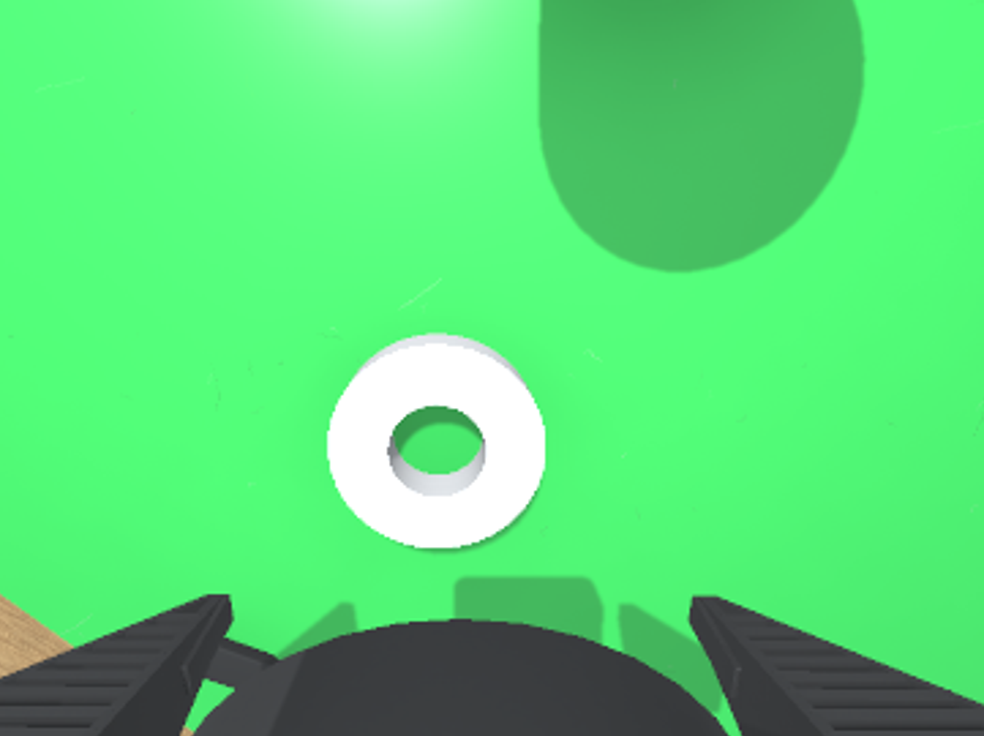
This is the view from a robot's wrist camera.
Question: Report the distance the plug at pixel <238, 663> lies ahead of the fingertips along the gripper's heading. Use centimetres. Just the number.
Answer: 8.4

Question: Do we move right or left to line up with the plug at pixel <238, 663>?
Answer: left

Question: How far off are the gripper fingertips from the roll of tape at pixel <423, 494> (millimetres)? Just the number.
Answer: 78

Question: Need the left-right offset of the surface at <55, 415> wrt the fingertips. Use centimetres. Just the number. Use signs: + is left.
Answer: 14.0

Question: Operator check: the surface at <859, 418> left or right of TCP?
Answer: right

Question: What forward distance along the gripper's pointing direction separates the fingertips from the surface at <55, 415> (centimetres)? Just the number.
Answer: 9.3

